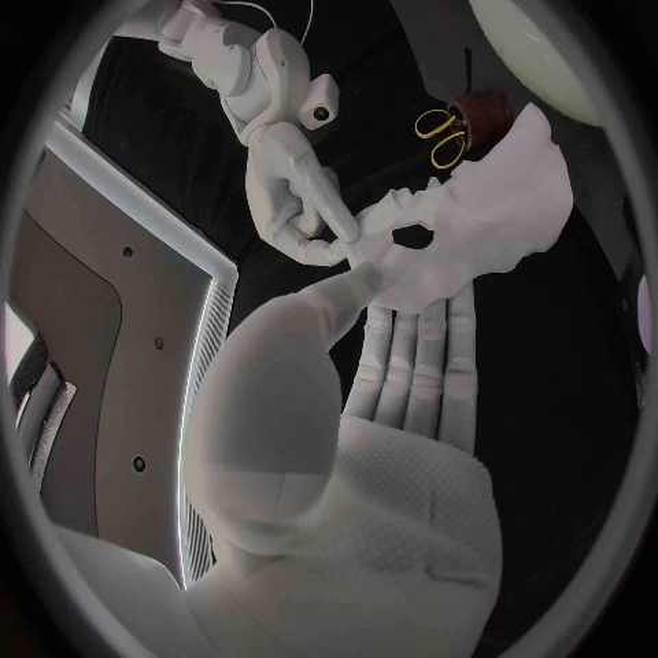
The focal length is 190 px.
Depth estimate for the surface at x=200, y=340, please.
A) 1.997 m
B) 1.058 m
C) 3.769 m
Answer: B
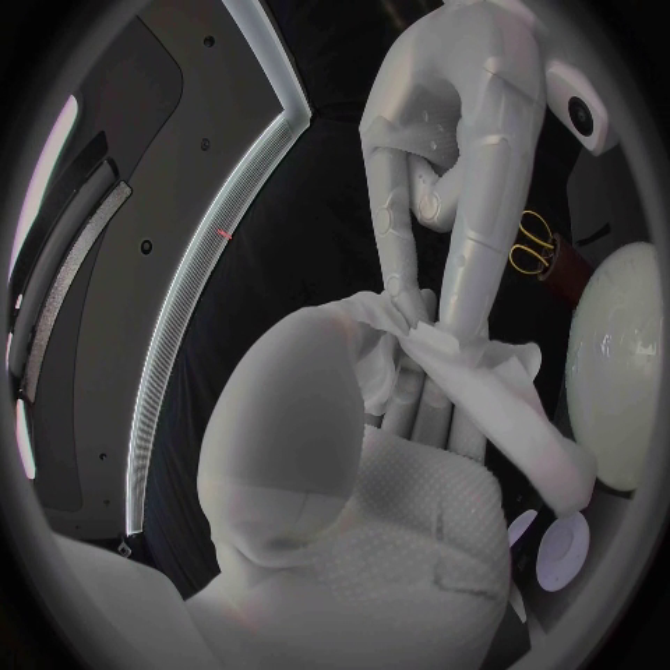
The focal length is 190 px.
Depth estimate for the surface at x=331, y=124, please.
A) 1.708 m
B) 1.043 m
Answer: B
